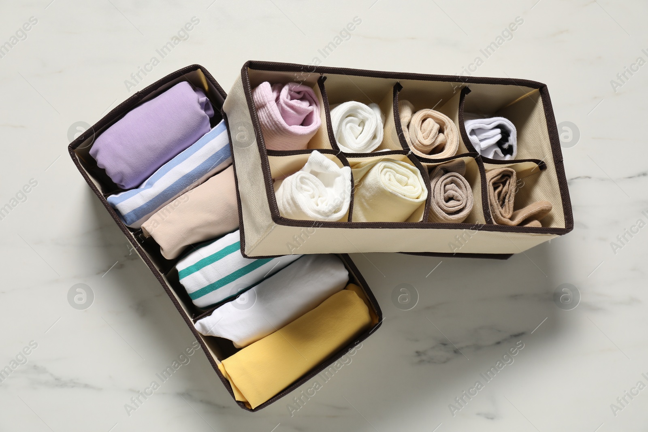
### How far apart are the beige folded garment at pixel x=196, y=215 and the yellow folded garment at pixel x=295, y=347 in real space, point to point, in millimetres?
That's roughly 162mm.

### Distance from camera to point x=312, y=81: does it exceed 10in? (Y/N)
Y

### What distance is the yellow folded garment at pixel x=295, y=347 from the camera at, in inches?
Depth: 21.1in.

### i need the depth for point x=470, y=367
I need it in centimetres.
It's roughly 63.1cm from the lens.

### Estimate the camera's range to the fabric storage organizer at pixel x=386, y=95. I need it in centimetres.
The fabric storage organizer at pixel x=386, y=95 sits about 55.4cm away.

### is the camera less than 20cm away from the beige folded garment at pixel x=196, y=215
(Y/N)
N

